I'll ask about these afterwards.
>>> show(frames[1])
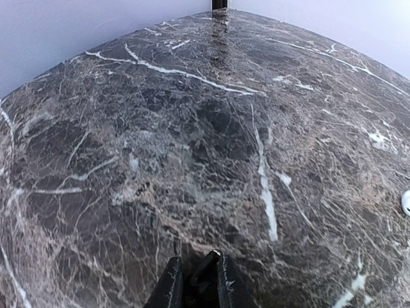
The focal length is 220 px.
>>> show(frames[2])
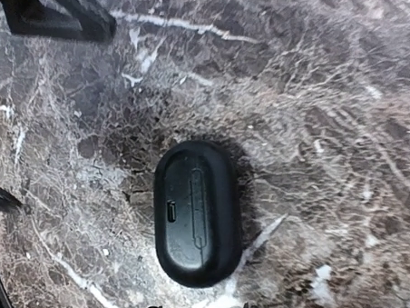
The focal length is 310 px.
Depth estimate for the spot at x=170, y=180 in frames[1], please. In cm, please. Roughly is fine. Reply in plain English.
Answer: Roughly 13 cm from the viewpoint.
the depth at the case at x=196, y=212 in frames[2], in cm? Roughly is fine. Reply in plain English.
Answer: It's roughly 13 cm from the lens.
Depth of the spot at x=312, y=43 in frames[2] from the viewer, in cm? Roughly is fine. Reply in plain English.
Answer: About 15 cm from the camera.
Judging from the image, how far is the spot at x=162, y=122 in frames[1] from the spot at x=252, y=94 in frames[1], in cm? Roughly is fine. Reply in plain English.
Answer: Estimated: 9 cm.
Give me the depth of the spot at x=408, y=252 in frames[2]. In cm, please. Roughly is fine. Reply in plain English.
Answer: It's roughly 11 cm from the lens.
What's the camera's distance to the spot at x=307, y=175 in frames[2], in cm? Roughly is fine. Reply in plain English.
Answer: Somewhere near 14 cm.
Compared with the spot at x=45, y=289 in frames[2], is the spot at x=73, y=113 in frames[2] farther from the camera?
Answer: yep
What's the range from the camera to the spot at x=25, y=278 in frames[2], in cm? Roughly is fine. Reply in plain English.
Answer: It's 18 cm away.
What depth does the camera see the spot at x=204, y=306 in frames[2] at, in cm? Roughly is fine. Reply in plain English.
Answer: I'd say 14 cm.
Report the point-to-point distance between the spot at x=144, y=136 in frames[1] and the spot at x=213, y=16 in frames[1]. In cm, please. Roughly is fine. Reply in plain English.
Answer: My estimate is 35 cm.
